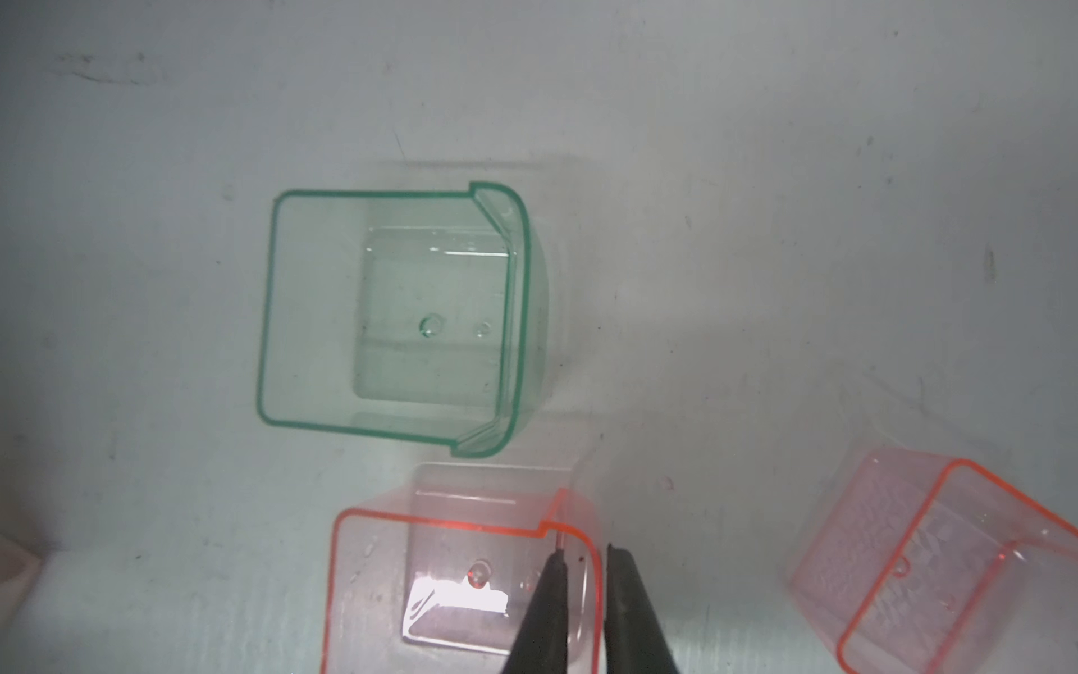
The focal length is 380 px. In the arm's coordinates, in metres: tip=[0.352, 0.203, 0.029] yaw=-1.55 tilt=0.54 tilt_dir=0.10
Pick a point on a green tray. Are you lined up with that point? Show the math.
Green tray: at (392, 314)
Spot straight below the gripper: (575, 539)
Gap right in the picture ≈ -0.058 m
Gap up in the picture ≈ 0.061 m
Picture right, in the arm's axes = (cos(yaw), sin(yaw)) = (cos(-1.55), sin(-1.55)) = (0.021, -1.000)
Picture up, in the arm's axes = (-sin(yaw), cos(yaw)) = (1.000, 0.021)
Move = gap right × picture right + gap up × picture up = -0.058 × (0.021, -1.000) + 0.061 × (1.000, 0.021) = (0.060, 0.059) m
New position = tip + move = (0.352, 0.203) + (0.060, 0.059) = (0.412, 0.262) m
Length of the move = √(0.060² + 0.059²) = 0.084 m
Lined up (within 0.02 m)? 0.084 ≥ 0.02, so no
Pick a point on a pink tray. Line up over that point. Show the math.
Pink tray: at (407, 560)
Spot straight below the gripper: (575, 539)
Gap right in the picture ≈ -0.050 m
Gap up in the picture ≈ -0.007 m
Picture right, in the arm's axes = (cos(yaw), sin(yaw)) = (cos(-1.55), sin(-1.55)) = (0.021, -1.000)
Picture up, in the arm's axes = (-sin(yaw), cos(yaw)) = (1.000, 0.021)
Move = gap right × picture right + gap up × picture up = -0.050 × (0.021, -1.000) + (-0.007) × (1.000, 0.021) = (-0.008, 0.050) m
New position = tip + move = (0.352, 0.203) + (-0.008, 0.050) = (0.344, 0.253) m
Length of the move = √((-0.008)² + 0.050²) = 0.051 m
Lined up to begin with (within 0.02 m)? 0.051 ≥ 0.02, so no
